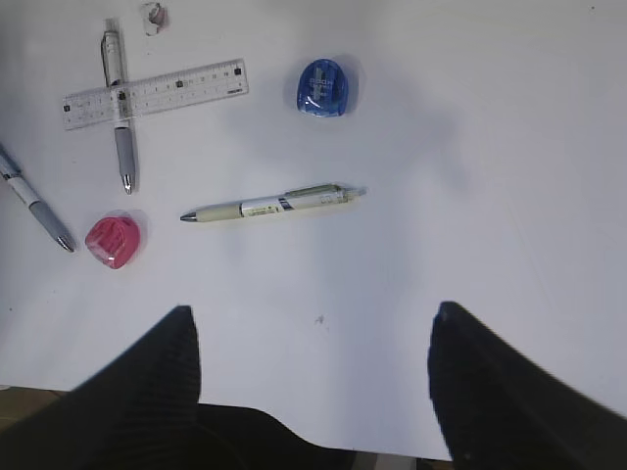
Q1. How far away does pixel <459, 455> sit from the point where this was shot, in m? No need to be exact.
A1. 0.10 m.

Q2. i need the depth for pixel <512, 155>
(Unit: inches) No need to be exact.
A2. 13 in.

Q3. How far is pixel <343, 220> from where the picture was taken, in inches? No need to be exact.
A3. 15 in.

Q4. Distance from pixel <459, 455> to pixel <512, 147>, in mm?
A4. 281 mm.

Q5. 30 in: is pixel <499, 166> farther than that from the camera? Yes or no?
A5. No.

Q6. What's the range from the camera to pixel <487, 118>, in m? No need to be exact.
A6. 0.34 m.

